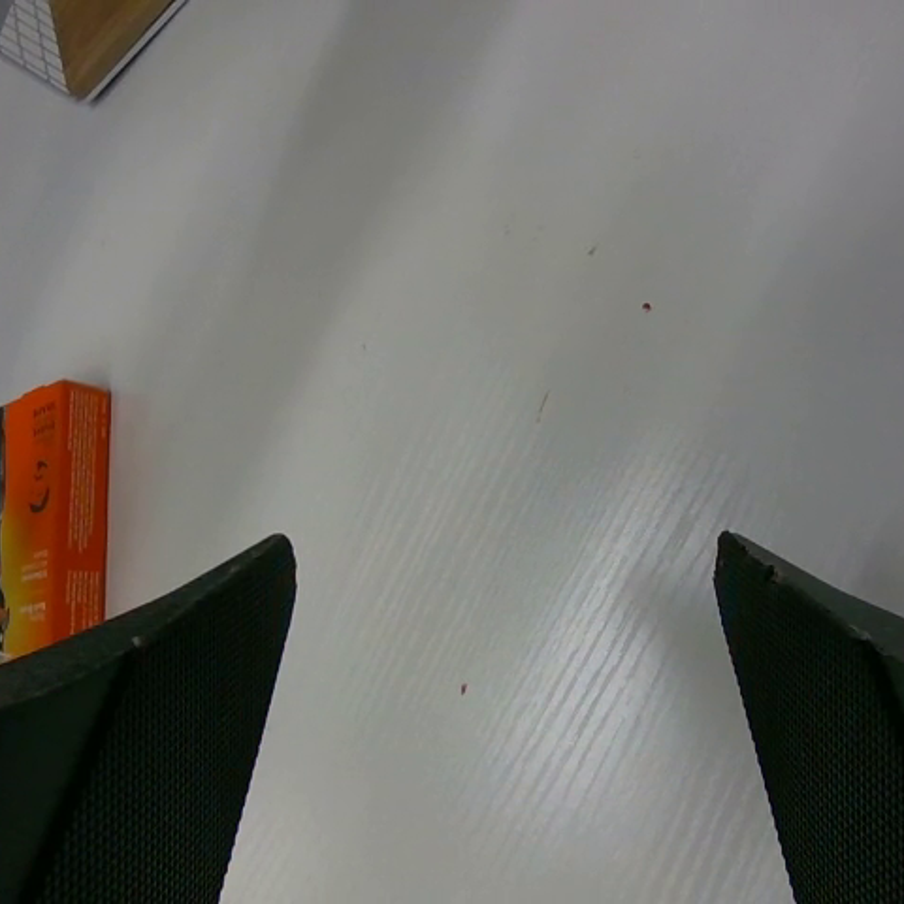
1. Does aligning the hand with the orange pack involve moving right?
no
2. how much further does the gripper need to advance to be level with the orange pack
11.9 cm
